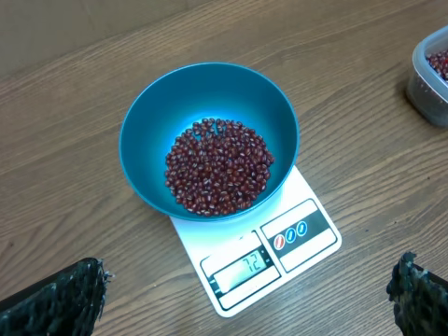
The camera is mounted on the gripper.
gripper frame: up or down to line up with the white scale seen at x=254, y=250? Down.
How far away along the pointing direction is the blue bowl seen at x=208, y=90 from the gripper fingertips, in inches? 10.7 in.
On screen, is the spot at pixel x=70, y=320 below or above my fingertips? Below.
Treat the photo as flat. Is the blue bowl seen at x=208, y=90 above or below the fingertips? Above.
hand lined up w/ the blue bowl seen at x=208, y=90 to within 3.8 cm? No.
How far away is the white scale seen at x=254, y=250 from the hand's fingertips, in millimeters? 231 mm.
